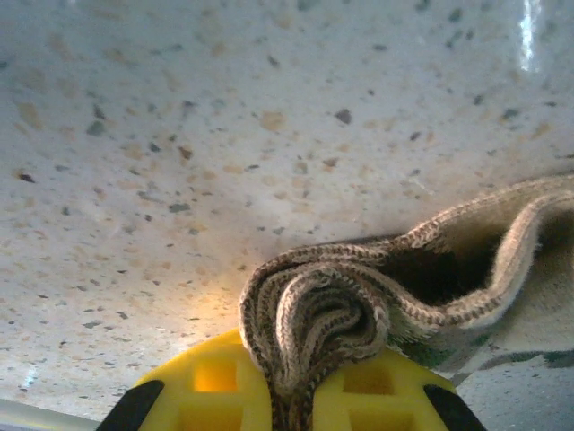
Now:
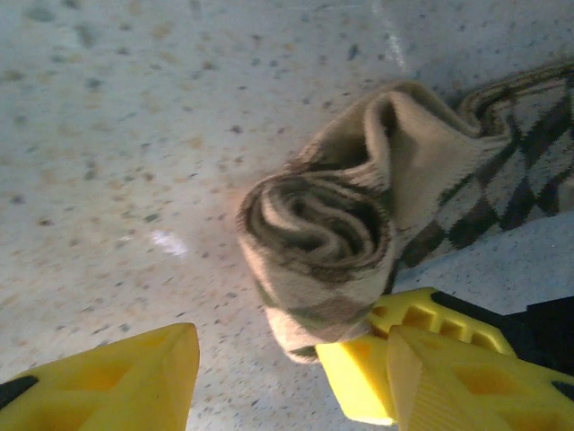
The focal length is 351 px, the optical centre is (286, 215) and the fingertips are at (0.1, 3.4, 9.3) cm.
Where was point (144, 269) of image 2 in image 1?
[158, 264]
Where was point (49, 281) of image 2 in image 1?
[32, 247]
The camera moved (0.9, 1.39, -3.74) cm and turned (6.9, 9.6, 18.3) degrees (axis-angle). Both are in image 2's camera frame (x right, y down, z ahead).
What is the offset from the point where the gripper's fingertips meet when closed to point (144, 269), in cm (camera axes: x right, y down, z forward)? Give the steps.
In image 1: (158, 264)
Lens distortion: small
Corrected for the turn = (158, 264) rotated by (-6.9, -9.6, -18.3) degrees = (114, 365)
Disparity in y = 365 − 269 = 96 px
Pixels from centre = 365 − 215 = 150 px
Depth = (focal length × move down − pixels from centre × move ahead) ÷ disparity = (351 × 1.39 − 150 × (-3.74)) ÷ 96 = (487.89 − (-561)) ÷ 96 = 1048.89 ÷ 96 = 10.9 cm
Right of the camera = (x − centre x) × depth ÷ focal length = (144 − 286) × 10.9 ÷ 351 = -4.4 cm
Down from the camera = (y − centre y) × depth ÷ focal length = (269 − 215) × 10.9 ÷ 351 = 1.7 cm
Offset = (right, down, depth) − fingertips = (-4.4, 1.7, 10.9) − (0.1, 3.4, 9.3) = (-4.5, -1.7, 1.6) cm
If I closed now, would that point be between the fingertips? no
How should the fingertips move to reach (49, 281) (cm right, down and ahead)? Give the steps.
In image 1: (32, 247)
Lens distortion: small
Corrected for the turn = (32, 247) rotated by (-6.9, -9.6, -18.3) degrees = (-46, 403)
Disparity in y = 403 − 281 = 122 px
Pixels from centre = 403 − 215 = 188 px
Depth = (focal length × move down − pixels from centre × move ahead) ÷ disparity = (351 × 1.39 − 188 × (-3.74)) ÷ 122 = (487.89 − (-703.12)) ÷ 122 = 1191.01 ÷ 122 = 9.8 cm
Right of the camera = (x − centre x) × depth ÷ focal length = (49 − 286) × 9.8 ÷ 351 = -6.6 cm
Down from the camera = (y − centre y) × depth ÷ focal length = (281 − 215) × 9.8 ÷ 351 = 1.8 cm
Offset = (right, down, depth) − fingertips = (-6.6, 1.8, 9.8) − (0.1, 3.4, 9.3) = (-6.7, -1.6, 0.5) cm
If I closed now, would that point be between the fingertips? no
